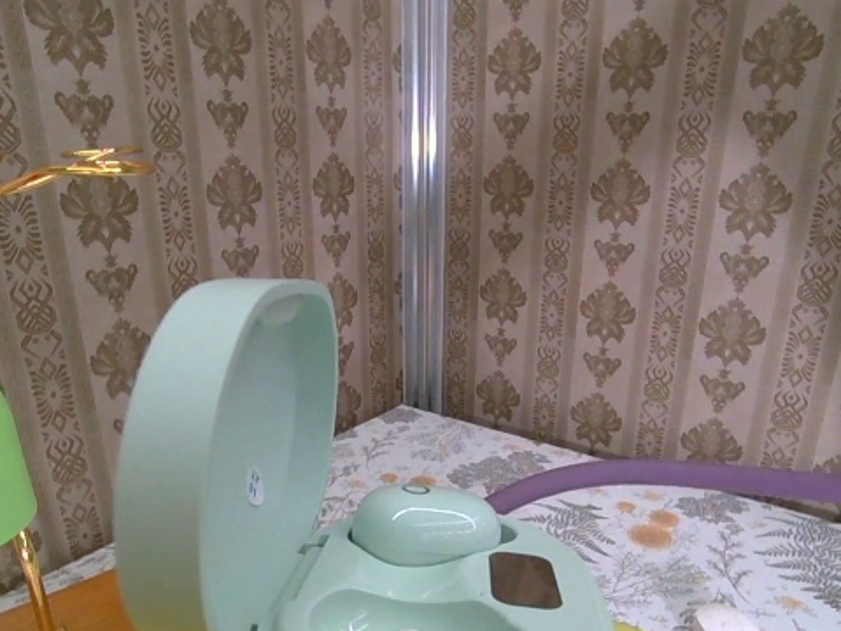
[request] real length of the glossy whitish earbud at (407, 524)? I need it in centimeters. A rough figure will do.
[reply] Maybe 2 centimeters.
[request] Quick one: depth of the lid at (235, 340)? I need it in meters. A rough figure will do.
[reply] It's roughly 0.06 meters from the lens.
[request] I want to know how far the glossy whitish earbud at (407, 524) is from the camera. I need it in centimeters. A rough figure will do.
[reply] 9 centimeters or so.
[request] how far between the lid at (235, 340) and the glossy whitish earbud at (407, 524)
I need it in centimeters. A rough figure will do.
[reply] 4 centimeters
